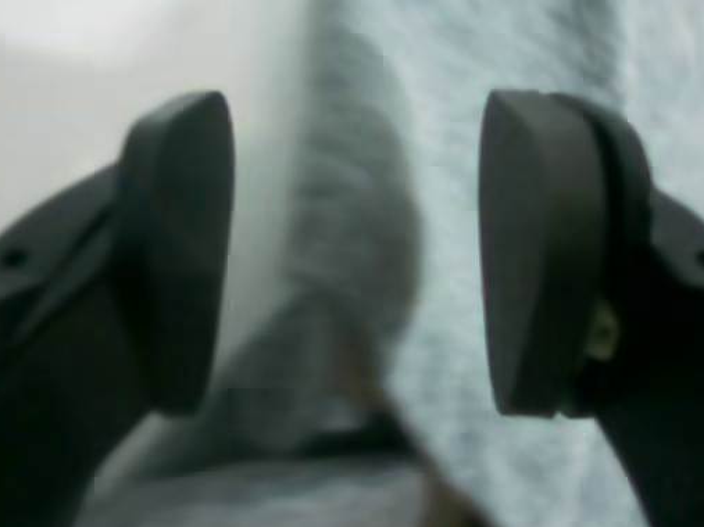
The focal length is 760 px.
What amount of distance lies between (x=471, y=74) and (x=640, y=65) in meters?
0.054

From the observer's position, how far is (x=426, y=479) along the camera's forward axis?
5.24 inches

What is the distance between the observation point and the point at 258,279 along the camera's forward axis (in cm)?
13.9

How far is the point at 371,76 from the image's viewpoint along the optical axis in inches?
5.61

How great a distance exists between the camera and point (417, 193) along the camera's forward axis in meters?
0.139

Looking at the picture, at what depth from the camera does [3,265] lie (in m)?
0.080

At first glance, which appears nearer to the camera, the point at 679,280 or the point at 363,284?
the point at 679,280

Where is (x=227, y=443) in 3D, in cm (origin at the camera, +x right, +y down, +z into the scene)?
(-2.0, 2.9, 12.6)

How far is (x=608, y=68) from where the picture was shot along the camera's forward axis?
0.172 metres

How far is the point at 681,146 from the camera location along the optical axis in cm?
18.5

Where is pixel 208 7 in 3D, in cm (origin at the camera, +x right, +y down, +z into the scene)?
(-2.6, -4.6, 13.2)

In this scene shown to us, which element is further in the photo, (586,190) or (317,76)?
(317,76)

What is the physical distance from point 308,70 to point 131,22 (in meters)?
0.033

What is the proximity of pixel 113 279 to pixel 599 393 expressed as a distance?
6.0 centimetres

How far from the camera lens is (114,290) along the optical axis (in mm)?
86

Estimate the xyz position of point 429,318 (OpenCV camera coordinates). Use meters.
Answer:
(0.014, 0.009, 0.134)

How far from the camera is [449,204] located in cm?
13.8

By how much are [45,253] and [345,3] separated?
3.29 inches

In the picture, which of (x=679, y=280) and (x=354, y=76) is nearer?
(x=679, y=280)

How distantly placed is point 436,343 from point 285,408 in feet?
0.093
